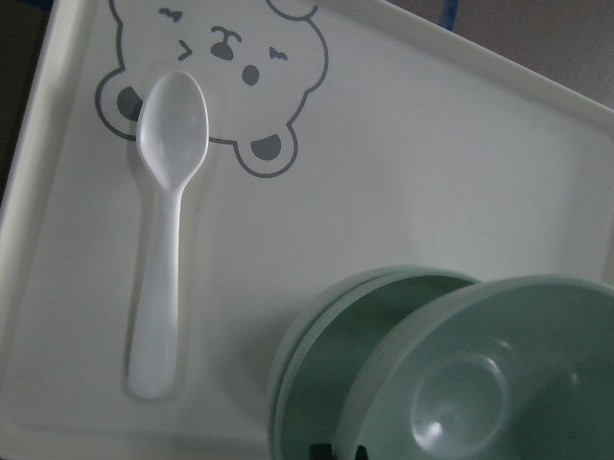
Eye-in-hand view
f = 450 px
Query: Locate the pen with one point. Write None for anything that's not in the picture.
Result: None
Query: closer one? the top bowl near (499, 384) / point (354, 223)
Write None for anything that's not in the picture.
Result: the top bowl near (499, 384)
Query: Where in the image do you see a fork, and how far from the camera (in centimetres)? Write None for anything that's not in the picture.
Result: None
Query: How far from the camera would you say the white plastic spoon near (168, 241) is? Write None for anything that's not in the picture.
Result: 21.9 centimeters
